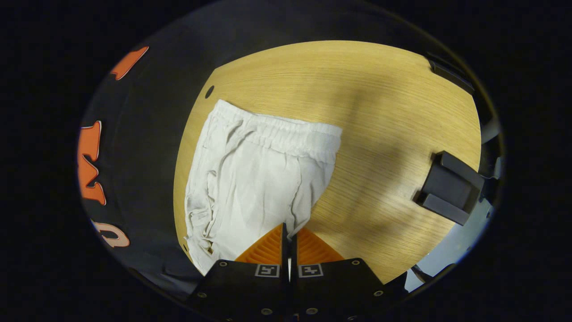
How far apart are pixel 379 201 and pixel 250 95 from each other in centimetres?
27.9

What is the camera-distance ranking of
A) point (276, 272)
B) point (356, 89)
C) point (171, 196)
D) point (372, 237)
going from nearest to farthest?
point (276, 272) < point (372, 237) < point (356, 89) < point (171, 196)

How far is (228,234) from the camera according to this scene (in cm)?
21.4

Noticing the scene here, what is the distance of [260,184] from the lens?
0.188 meters

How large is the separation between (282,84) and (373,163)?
19.1 centimetres

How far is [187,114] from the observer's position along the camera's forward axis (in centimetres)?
45.4

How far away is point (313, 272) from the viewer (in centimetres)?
5.8

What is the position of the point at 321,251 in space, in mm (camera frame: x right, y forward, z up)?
(26, 88, -75)

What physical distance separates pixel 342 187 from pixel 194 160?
0.365 m

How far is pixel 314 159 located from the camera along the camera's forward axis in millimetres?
156

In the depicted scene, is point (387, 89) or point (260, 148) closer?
point (387, 89)

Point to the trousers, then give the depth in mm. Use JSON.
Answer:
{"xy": [254, 179], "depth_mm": 195}

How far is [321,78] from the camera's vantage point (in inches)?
6.44

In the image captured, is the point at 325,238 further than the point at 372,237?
Yes

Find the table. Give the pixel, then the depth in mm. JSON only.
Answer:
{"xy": [402, 112], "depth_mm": 106}

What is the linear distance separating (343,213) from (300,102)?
16.6 cm

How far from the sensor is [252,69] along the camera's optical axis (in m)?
0.258

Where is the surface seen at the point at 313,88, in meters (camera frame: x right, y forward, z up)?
(0.036, 0.170, 0.119)

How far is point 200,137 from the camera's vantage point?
31.6cm
